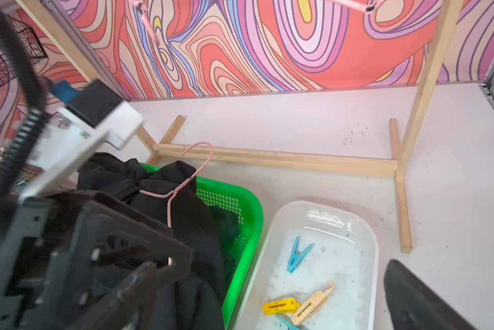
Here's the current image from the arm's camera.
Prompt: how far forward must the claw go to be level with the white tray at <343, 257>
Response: 0.209 m.

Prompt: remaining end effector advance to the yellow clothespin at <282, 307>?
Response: 0.149 m.

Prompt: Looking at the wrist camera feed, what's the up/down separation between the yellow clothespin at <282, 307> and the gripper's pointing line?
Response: Down: 0.280 m.

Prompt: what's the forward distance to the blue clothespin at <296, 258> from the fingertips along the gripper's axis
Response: 0.212 m.

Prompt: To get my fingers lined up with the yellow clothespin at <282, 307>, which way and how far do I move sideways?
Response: Right: 0.013 m.

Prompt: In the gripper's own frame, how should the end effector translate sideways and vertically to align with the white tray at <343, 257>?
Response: Right: 0.117 m and down: 0.254 m.

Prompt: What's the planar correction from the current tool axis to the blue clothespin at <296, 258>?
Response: Right: 0.039 m and down: 0.261 m.

